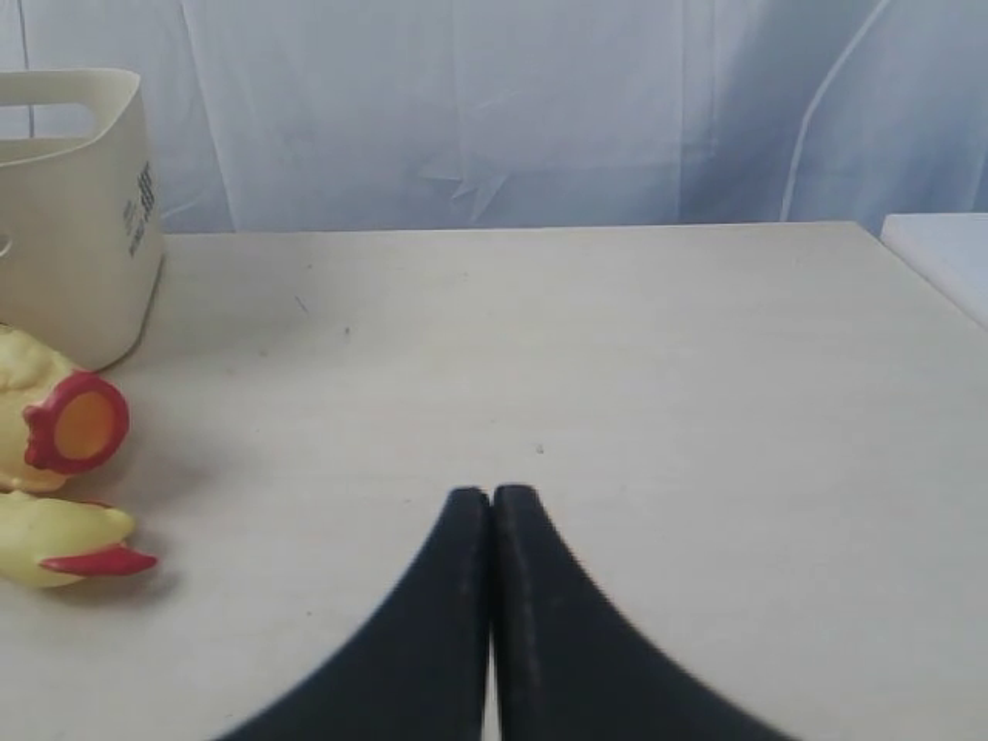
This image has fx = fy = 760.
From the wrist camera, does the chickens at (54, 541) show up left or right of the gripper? Left.
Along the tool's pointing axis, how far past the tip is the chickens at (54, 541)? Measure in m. Looks like 0.178 metres.
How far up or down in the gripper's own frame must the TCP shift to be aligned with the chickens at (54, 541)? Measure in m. It's 0.121 metres down in the gripper's frame.
